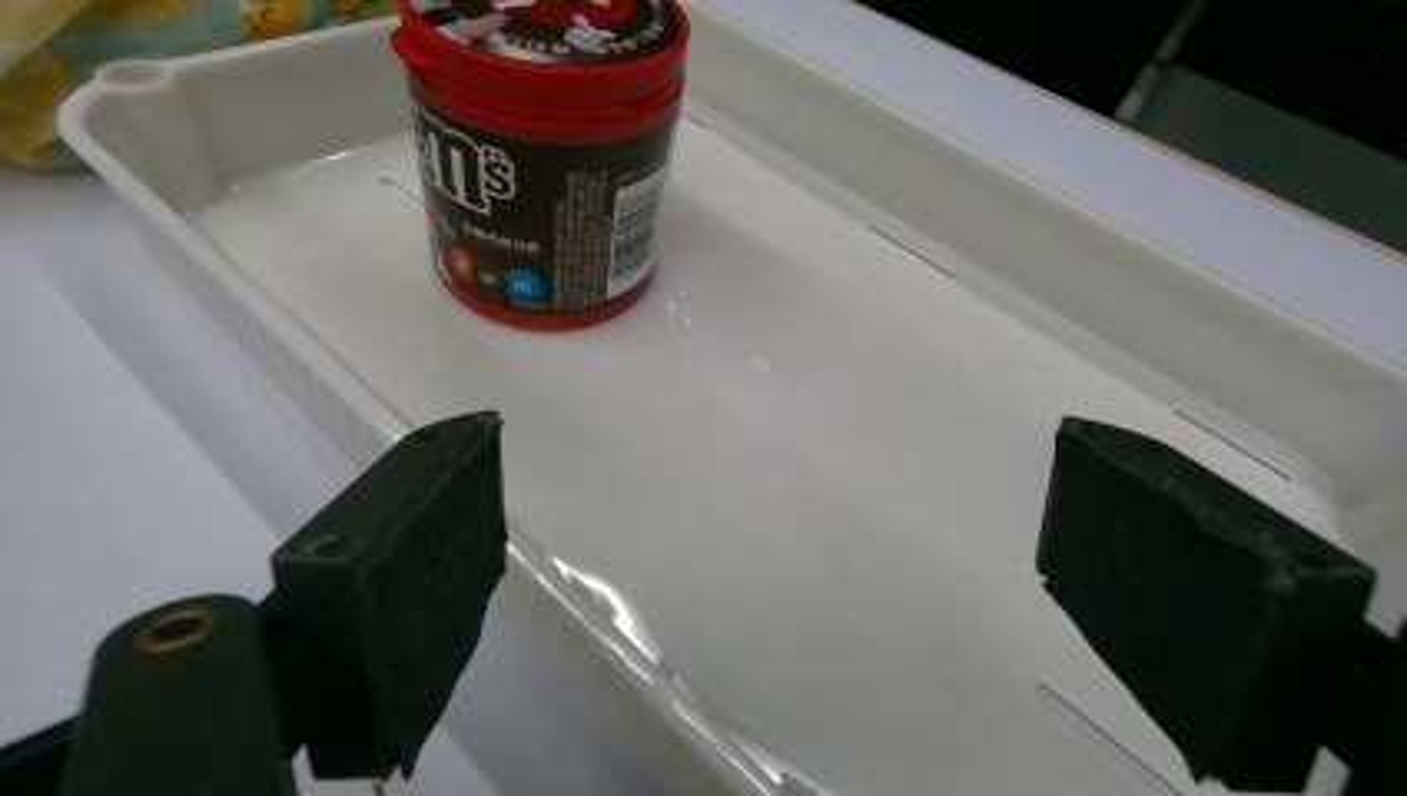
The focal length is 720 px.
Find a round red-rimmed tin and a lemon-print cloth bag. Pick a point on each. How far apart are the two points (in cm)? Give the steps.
Round red-rimmed tin: pixel (545, 77), depth ≈ 14.6 cm
Lemon-print cloth bag: pixel (61, 34), depth ≈ 19.5 cm
Offset across the image ≈ 14.6 cm
Depth offset = 19.5 − 14.6 = 4.9 cm
Total distance = √(offset across the image² + depth offset²) = √(14.6² + 4.9²) = 15.4 cm
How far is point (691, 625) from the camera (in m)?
0.151
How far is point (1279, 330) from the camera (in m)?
0.199
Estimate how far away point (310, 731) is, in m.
0.064
